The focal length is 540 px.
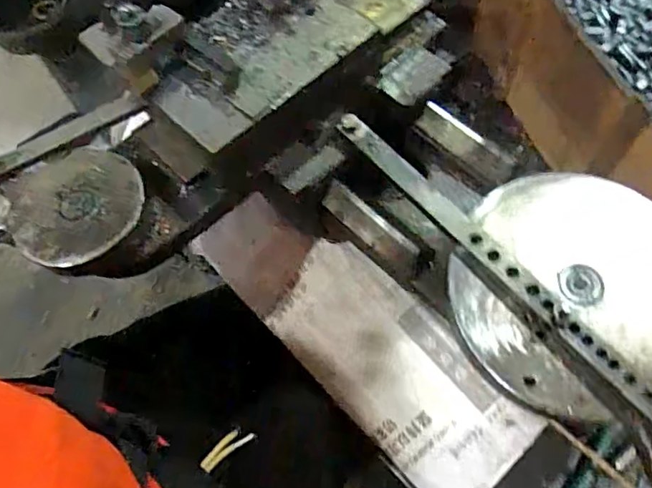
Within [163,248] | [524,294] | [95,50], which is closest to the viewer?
[524,294]

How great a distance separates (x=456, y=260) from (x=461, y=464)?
0.191 meters

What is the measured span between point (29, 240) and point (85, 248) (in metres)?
0.043

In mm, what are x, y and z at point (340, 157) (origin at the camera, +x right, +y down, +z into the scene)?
(13, -73, 460)

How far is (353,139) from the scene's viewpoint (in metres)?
0.450

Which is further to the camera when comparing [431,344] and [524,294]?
[431,344]

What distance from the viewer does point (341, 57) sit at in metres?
0.434

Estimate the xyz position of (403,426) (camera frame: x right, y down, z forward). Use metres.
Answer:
(0.070, 0.165, 0.487)

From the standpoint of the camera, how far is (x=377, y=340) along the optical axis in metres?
0.506

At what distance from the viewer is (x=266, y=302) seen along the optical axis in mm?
557

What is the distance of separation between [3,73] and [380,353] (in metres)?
1.081

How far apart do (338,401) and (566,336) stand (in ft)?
0.788

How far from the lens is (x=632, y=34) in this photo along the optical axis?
54.0 centimetres

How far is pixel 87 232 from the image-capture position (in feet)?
1.343

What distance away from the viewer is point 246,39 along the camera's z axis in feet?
1.470

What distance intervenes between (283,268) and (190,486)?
21.3 cm

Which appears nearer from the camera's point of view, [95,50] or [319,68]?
[319,68]

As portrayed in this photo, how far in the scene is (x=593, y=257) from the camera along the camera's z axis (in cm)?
39.4

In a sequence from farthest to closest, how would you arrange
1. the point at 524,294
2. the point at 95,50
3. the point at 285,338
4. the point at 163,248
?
the point at 95,50 > the point at 285,338 > the point at 163,248 > the point at 524,294

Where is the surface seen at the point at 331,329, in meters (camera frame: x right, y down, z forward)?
(0.005, 0.082, 0.523)

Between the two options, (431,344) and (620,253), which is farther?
(431,344)

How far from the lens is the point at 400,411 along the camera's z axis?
48.8 cm

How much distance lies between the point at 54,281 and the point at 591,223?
4.323 ft
